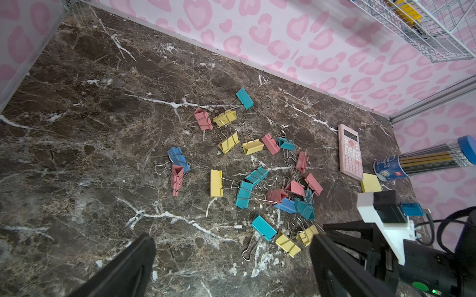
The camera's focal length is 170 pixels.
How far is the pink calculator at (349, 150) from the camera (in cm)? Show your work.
Actual size ~ 16.2 cm
Edge pixels: (349, 127), (351, 176)
Apparent size = sqrt((351 - 349)**2 + (176 - 127)**2) = 49 px
Depth = focal length * actual size / apparent size = 170 * 16.2 / 49 = 56.2 cm
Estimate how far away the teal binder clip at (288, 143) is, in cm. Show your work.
Actual size ~ 5.1 cm
Edge pixels: (278, 141), (296, 146)
Apparent size = sqrt((296 - 278)**2 + (146 - 141)**2) = 19 px
Depth = focal length * actual size / apparent size = 170 * 5.1 / 19 = 45.6 cm
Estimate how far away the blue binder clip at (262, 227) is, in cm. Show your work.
Actual size ~ 5.2 cm
Edge pixels: (254, 219), (272, 237)
Apparent size = sqrt((272 - 254)**2 + (237 - 219)**2) = 25 px
Depth = focal length * actual size / apparent size = 170 * 5.2 / 25 = 35.4 cm
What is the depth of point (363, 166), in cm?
55.0
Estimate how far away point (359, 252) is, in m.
0.258
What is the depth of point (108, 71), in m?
0.355
